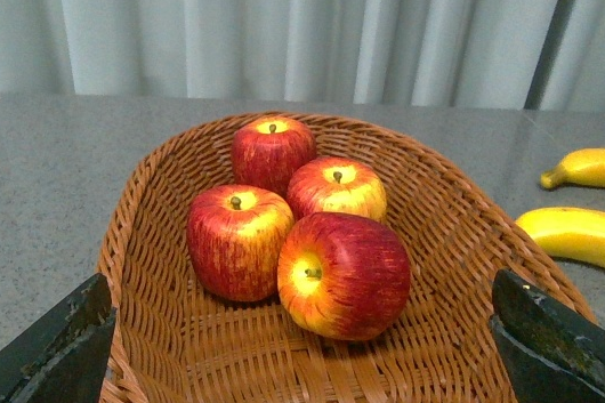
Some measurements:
1. How far apart are the fingertips and the long curved yellow banana at column 567, row 232 (m)? A rough figure will do. Just the number.
0.32
2. How far apart are the fingertips and the red-yellow apple at column 341, row 264 (m)? A rough figure will do. Just the number.
0.13
